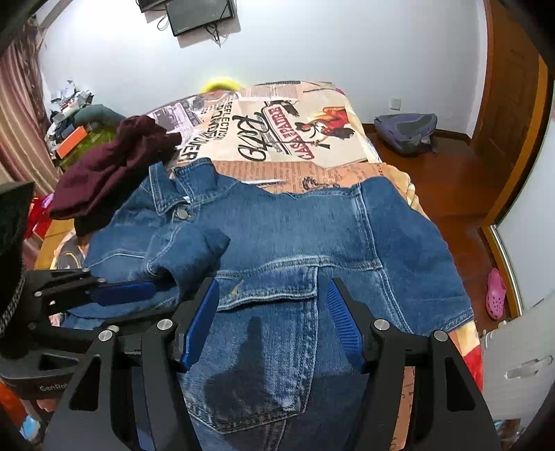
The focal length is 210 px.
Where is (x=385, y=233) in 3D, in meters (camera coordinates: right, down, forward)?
(0.119, 0.004, 0.200)

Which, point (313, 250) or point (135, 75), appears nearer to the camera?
point (313, 250)

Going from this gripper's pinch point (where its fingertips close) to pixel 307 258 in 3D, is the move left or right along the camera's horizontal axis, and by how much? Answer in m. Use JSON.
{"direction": "right", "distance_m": 0.034}

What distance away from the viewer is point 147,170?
0.352 metres

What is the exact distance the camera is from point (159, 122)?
0.587 m

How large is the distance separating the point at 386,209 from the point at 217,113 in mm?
572

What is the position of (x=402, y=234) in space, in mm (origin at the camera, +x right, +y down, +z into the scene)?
(142, 5, 200)

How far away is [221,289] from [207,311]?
0.345 ft

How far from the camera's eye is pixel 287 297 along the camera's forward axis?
16.1 centimetres

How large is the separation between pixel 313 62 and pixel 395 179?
1215mm

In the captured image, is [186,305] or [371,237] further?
[371,237]

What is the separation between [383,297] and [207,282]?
0.470 feet

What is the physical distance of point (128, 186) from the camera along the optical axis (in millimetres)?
343

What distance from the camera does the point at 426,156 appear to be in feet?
3.737

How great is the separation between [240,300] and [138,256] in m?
0.193

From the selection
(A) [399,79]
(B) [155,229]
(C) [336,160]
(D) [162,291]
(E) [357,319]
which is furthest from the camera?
(A) [399,79]

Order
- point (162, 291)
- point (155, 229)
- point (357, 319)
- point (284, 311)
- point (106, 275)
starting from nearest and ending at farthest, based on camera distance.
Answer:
point (357, 319)
point (284, 311)
point (162, 291)
point (106, 275)
point (155, 229)

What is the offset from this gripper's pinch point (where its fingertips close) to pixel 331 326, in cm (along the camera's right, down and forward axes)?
(4.4, 3.6, 1.5)

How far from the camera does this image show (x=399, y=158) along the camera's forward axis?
1149mm

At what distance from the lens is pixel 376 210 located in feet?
0.702

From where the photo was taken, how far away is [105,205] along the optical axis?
33.8 cm

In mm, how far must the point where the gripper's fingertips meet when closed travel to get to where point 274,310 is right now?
38

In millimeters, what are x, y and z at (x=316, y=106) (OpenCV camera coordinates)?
(139, -372, 561)

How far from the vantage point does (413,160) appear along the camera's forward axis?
112.9cm

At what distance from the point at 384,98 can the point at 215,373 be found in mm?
1698

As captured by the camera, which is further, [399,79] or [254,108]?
[399,79]

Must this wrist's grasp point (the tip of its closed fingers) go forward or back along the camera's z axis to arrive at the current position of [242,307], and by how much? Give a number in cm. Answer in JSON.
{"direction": "forward", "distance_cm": 3.8}
